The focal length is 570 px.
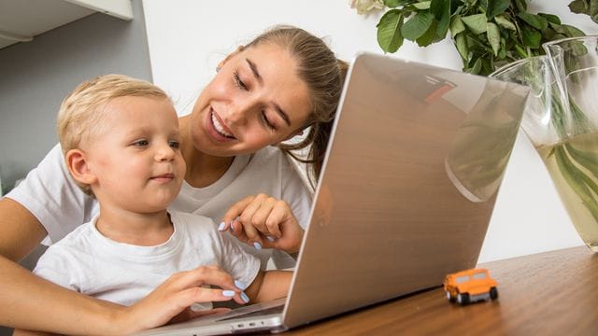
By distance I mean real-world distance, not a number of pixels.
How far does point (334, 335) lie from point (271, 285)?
51 centimetres

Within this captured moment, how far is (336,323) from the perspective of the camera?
0.52 m

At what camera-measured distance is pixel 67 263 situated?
2.77ft

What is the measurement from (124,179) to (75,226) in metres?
0.29

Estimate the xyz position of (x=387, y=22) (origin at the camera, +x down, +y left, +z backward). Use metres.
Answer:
(-0.30, -0.18, -1.20)

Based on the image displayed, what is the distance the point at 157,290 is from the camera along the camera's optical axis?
665 mm

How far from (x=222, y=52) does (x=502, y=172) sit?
3.83 ft

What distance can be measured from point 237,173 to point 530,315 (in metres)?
0.86

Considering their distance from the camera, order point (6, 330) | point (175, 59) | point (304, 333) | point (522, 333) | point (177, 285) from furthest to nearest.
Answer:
point (175, 59), point (6, 330), point (177, 285), point (304, 333), point (522, 333)

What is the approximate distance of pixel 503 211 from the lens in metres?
1.31

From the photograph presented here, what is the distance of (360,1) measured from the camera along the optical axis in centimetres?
139

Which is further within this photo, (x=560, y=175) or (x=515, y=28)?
(x=515, y=28)

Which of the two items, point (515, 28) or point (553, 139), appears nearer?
point (553, 139)

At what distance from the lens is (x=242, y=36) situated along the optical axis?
1.71m

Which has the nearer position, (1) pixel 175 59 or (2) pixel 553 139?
(2) pixel 553 139

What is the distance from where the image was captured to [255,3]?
1.68 metres

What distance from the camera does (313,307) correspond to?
0.51 meters

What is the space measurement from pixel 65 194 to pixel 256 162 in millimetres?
422

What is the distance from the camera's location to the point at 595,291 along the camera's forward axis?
1.85 ft

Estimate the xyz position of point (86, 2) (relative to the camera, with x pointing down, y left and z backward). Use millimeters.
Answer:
(-468, 600, -1617)

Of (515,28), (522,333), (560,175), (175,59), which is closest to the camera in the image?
(522,333)

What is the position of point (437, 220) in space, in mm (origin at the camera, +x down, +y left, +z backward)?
(57, -149, -615)

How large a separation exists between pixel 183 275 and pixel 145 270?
0.22 metres
